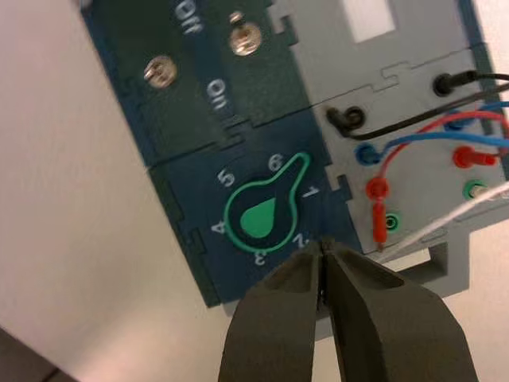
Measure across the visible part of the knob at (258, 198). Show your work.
Actual size ≈ 3.7 cm
Edges: (232, 193), (297, 206)
Size in pixels = sqrt((297 - 232)^2 + (206 - 193)^2) = 66 px
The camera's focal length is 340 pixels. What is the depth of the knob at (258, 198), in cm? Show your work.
Depth = focal length * actual size / size in pixels = 340 * 3.7 / 66 = 19.1 cm
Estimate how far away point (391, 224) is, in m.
0.212
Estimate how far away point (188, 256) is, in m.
0.217
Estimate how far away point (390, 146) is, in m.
0.205
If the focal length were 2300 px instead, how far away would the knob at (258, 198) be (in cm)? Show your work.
Depth = focal length * actual size / size in pixels = 2300 * 3.7 / 66 = 128.9 cm
